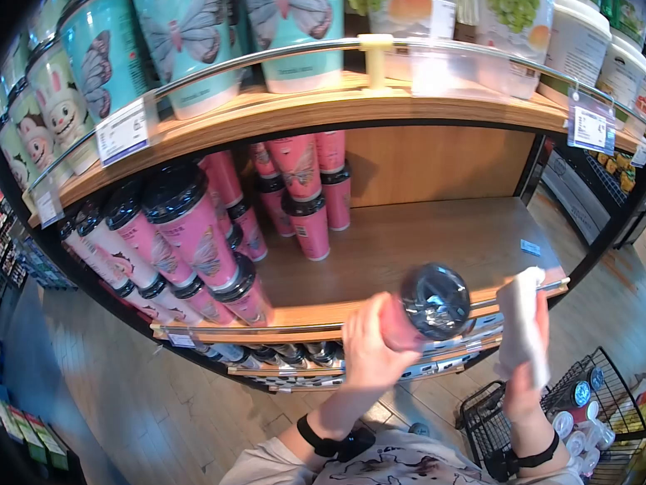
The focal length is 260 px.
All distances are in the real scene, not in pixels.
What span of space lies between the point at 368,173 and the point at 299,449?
0.598 m

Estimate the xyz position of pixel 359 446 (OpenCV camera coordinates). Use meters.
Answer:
(0.046, 0.305, 0.292)

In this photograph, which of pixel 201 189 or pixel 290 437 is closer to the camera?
pixel 201 189

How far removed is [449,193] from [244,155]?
56.2 cm

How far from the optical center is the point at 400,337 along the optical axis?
0.295 m

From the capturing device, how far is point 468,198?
66.9cm

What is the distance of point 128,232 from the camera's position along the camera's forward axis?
267mm

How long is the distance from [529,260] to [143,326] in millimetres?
1018

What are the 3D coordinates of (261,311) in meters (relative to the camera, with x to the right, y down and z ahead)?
(-0.120, 0.131, 0.468)

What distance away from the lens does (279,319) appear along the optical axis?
20.23 inches

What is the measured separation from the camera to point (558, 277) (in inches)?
17.68

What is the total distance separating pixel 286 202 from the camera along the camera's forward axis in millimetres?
487

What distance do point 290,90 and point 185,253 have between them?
0.229 m

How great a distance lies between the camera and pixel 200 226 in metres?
0.274

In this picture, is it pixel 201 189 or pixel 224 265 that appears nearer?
pixel 201 189

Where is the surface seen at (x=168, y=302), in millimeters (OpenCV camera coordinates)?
(-313, 117, 437)

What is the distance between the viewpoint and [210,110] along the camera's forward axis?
0.580ft

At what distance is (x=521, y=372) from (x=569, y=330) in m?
2.506

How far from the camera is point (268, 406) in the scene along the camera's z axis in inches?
52.69

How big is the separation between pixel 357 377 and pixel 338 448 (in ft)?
0.437
